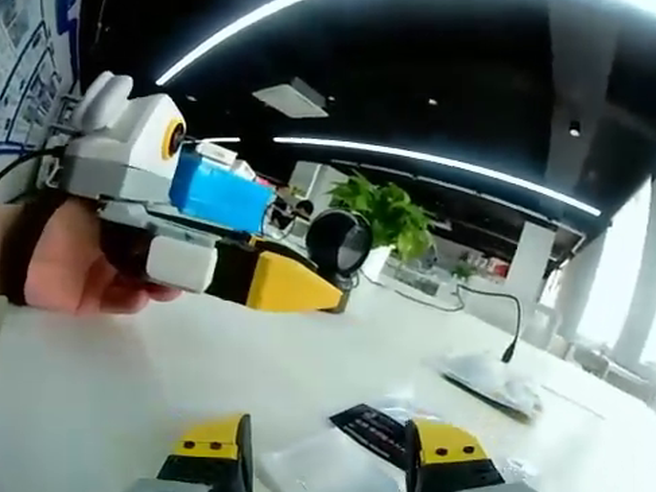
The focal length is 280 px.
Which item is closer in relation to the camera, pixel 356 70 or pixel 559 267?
pixel 356 70

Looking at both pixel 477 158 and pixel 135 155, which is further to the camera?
pixel 477 158

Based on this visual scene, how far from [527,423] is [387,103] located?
12.447 ft

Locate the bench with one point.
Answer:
(94,382)

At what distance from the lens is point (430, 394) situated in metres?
0.221

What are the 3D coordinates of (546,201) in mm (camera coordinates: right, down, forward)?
(3456, -845, 3578)

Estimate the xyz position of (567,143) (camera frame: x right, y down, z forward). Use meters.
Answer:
(2.507, -1.216, 2.108)

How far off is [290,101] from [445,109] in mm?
2235

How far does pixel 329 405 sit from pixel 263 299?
8.8 cm

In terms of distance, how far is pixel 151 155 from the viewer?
13.6 centimetres

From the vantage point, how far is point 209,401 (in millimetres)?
128

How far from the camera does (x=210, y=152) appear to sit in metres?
0.533

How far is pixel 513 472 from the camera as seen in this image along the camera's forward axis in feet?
0.389

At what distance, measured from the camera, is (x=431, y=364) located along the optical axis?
30.0 centimetres

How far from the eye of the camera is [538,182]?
3144 millimetres

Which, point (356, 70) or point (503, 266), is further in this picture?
point (503, 266)

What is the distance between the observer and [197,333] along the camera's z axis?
0.638 ft

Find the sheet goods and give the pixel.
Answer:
(344, 481)

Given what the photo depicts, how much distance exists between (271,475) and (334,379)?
0.374 ft
